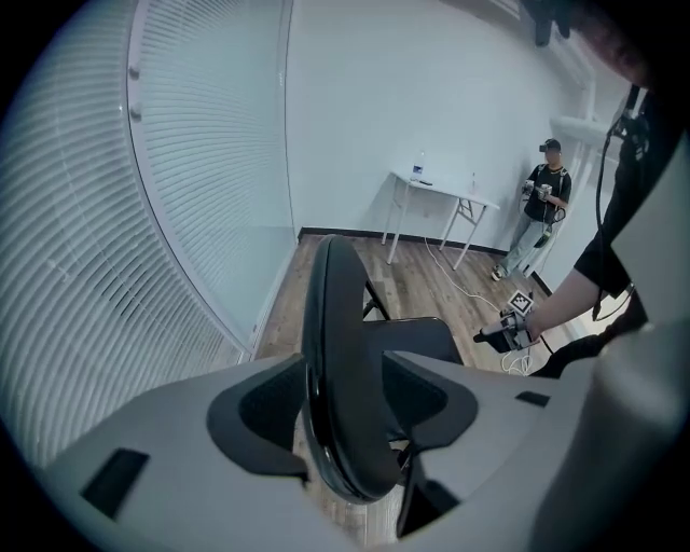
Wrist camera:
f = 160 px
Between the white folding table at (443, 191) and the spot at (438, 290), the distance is 0.822 m.
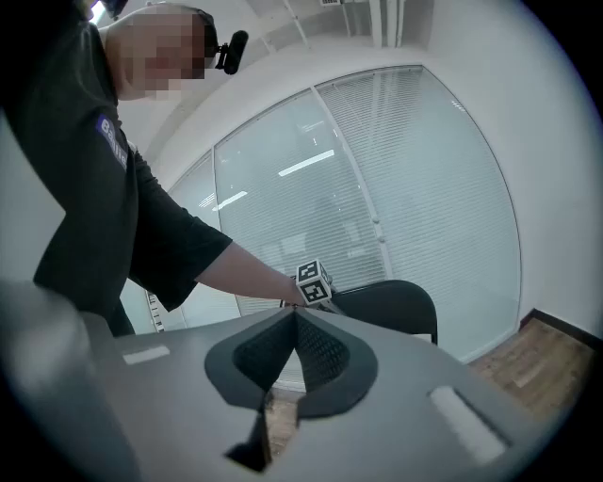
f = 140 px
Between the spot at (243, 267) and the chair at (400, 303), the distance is 0.426 m.
